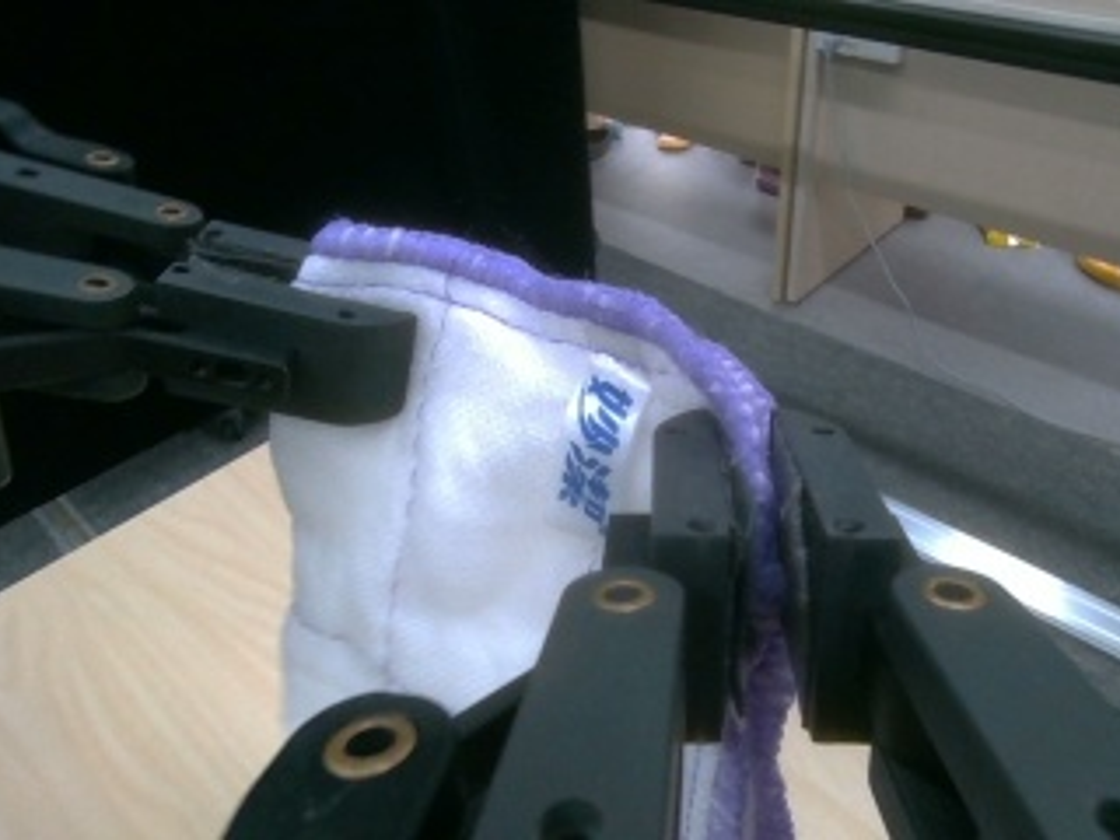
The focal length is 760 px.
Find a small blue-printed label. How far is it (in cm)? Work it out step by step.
Position in the image: (607, 404)
Edges: (575, 508), (619, 364)
Size in pixels = √((619 - 575)² + (508 - 364)²) = 151 px
Real size ≈ 2.4 cm
Distance from the camera = focal length × real size / size in pixels = 760 × 2.4 / 151 = 12.1 cm
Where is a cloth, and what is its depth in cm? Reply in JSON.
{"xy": [453, 498], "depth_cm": 13.3}
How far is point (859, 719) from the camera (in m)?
0.078
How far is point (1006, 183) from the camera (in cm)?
136.7
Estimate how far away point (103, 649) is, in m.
0.446
